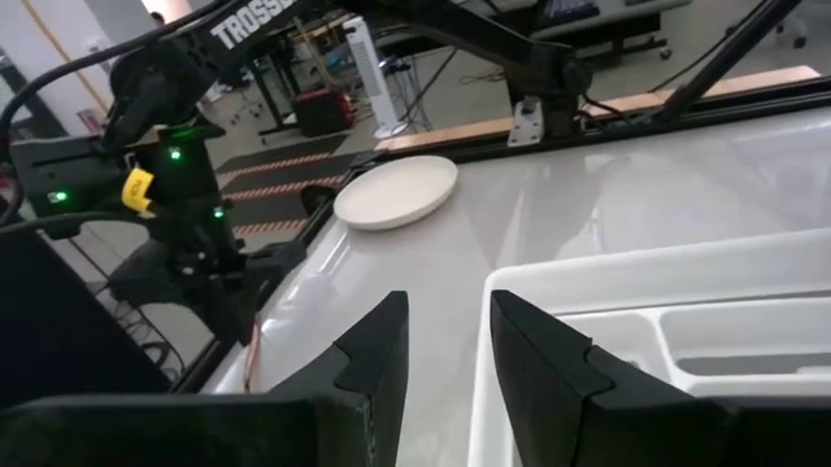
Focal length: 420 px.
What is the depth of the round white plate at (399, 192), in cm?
63.8
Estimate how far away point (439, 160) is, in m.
0.69
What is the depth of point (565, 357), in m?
0.07
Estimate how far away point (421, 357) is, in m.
0.40
